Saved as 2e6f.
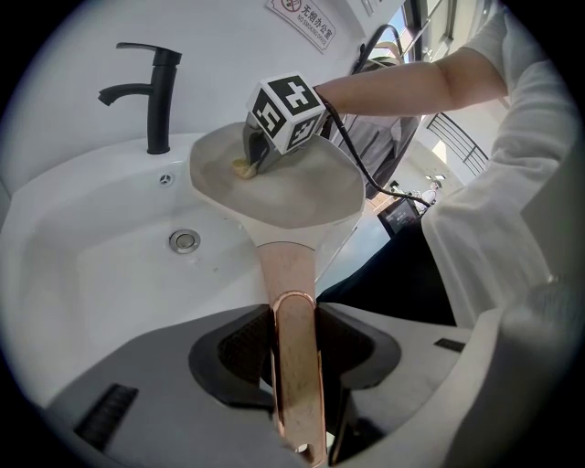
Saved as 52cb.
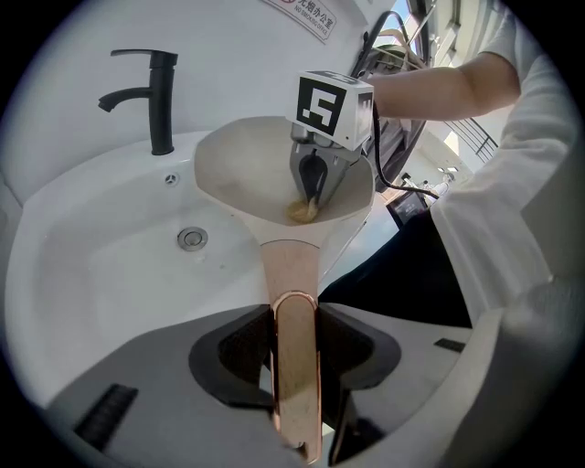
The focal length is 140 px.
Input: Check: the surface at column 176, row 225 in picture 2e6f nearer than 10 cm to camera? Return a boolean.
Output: false
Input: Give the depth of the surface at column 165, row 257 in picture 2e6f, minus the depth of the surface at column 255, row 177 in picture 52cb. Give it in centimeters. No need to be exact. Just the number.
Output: -10
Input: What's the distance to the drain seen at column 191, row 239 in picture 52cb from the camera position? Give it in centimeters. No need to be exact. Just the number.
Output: 22
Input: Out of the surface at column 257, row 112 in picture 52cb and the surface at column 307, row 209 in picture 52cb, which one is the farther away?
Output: surface at column 257, row 112 in picture 52cb
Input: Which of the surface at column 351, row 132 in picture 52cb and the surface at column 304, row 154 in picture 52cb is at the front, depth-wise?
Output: surface at column 351, row 132 in picture 52cb
